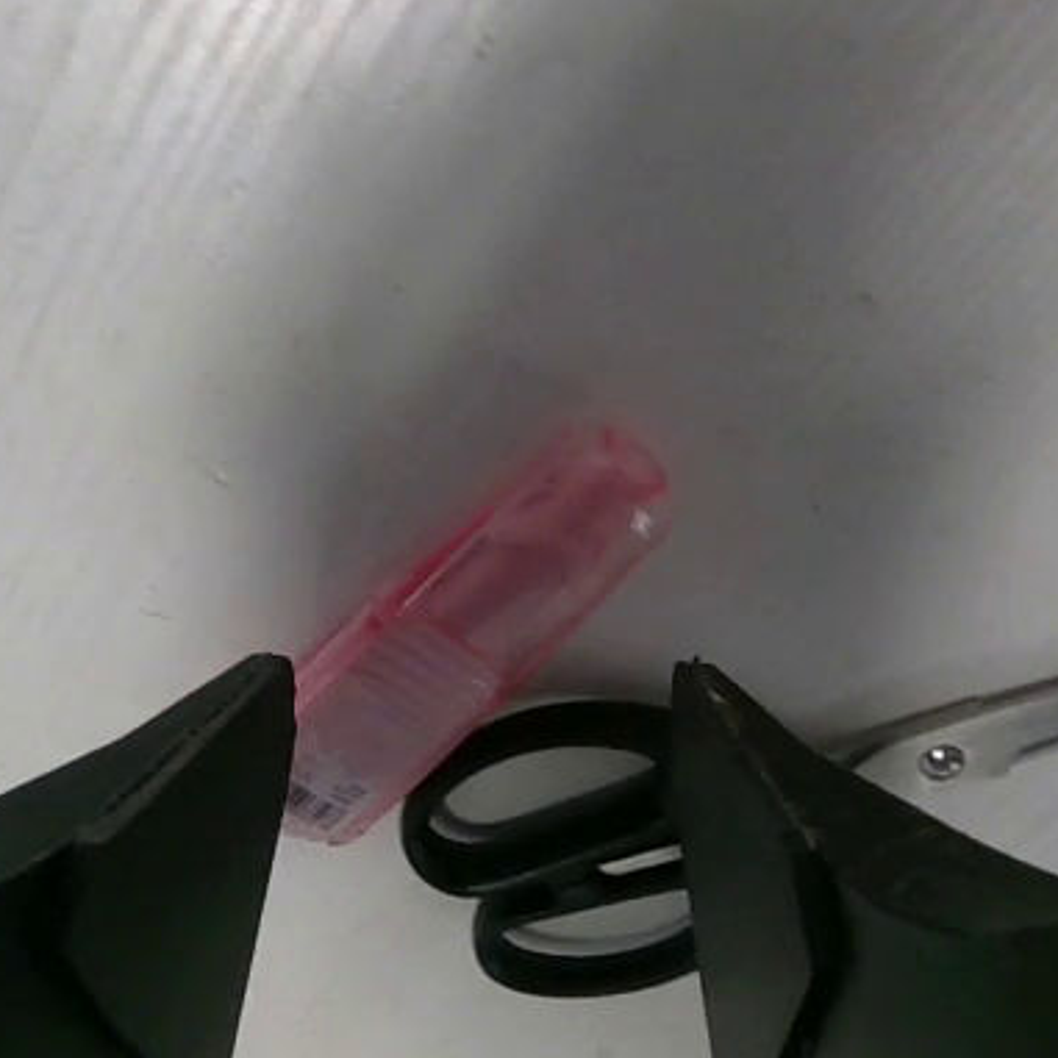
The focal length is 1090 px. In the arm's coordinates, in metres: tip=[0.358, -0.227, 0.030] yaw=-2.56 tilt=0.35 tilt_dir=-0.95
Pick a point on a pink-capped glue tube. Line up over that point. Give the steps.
Pink-capped glue tube: pixel (423, 662)
Spot straight below the gripper: (481, 650)
Gap right in the picture ≈ -0.009 m
Gap up in the picture ≈ -0.003 m
Picture right, in the arm's axes = (cos(yaw), sin(yaw)) = (cos(-2.56), sin(-2.56)) = (-0.836, -0.549)
Picture up, in the arm's axes = (-sin(yaw), cos(yaw)) = (0.549, -0.836)
Move = gap right × picture right + gap up × picture up = -0.009 × (-0.836, -0.549) + (-0.003) × (0.549, -0.836) = (0.006, 0.007) m
Goal = tip + move = (0.358, -0.227) + (0.006, 0.007) = (0.364, -0.220) m
Distance to move = √(0.006² + 0.007²) = 0.009 m
Lined up already (within 0.02 m)? 0.009 < 0.02, so yes
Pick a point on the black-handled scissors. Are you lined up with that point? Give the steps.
Black-handled scissors: pixel (542, 867)
Spot straight below the gripper: (481, 650)
Gap right in the picture ≈ 0.009 m
Gap up in the picture ≈ -0.049 m
Picture right, in the arm's axes = (cos(yaw), sin(yaw)) = (cos(-2.56), sin(-2.56)) = (-0.836, -0.549)
Picture up, in the arm's axes = (-sin(yaw), cos(yaw)) = (0.549, -0.836)
Move = gap right × picture right + gap up × picture up = 0.009 × (-0.836, -0.549) + (-0.049) × (0.549, -0.836) = (-0.034, 0.036) m
Goal = tip + move = (0.358, -0.227) + (-0.034, 0.036) = (0.324, -0.191) m
Distance to move = √((-0.034)² + 0.036²) = 0.050 m
Lined up (within 0.02 m)? 0.050 ≥ 0.02, so no
